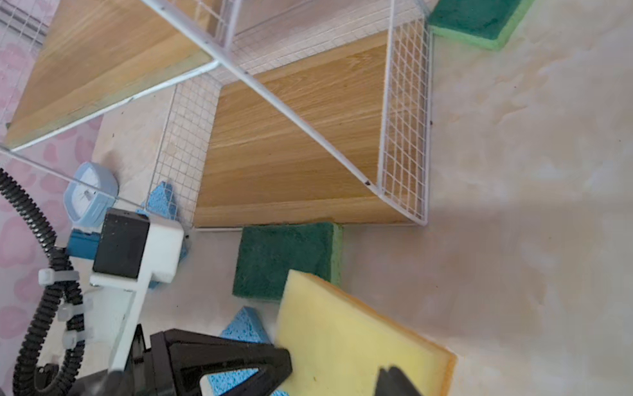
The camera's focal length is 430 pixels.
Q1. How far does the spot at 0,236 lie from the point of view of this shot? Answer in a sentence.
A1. The camera sees the spot at 0,236 at a depth of 72.1 cm.

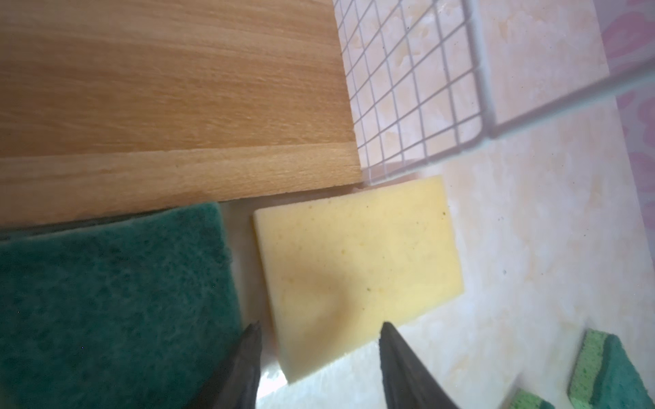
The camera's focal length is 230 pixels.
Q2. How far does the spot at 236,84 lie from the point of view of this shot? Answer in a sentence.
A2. The camera sees the spot at 236,84 at a depth of 10.5 cm.

